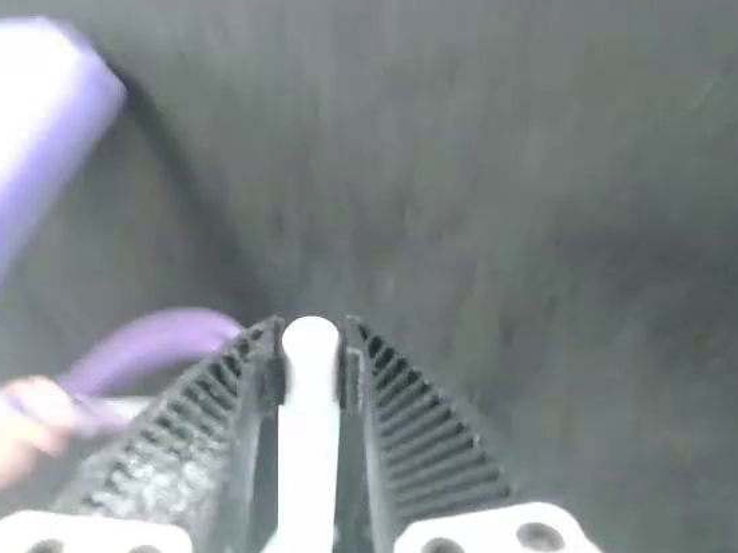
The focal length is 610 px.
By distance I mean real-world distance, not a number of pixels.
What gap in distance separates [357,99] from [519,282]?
0.092 metres

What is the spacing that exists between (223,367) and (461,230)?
0.131m

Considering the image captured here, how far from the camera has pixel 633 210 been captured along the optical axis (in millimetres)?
208

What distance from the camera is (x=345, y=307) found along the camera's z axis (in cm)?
23.4

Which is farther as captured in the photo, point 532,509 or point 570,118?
point 570,118

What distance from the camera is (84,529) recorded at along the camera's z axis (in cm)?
7.6

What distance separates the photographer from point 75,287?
26.4cm

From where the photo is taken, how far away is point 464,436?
0.097 metres

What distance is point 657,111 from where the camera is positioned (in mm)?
207

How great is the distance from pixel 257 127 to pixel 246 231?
0.141 feet

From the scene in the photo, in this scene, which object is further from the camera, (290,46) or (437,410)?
(290,46)

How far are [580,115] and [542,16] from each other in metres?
0.039

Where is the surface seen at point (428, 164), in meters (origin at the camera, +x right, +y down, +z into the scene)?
(0.022, -0.042, 0.226)

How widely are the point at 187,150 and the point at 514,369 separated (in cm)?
15.8

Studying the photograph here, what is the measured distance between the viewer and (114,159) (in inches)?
10.30

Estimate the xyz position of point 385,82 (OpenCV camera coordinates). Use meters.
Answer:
(0.006, -0.074, 0.230)

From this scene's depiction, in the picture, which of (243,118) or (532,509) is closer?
(532,509)

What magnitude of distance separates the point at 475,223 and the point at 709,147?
0.078 m

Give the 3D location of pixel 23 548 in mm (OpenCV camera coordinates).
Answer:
(-42, 33, 73)

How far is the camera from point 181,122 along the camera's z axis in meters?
0.253

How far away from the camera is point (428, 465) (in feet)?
0.305
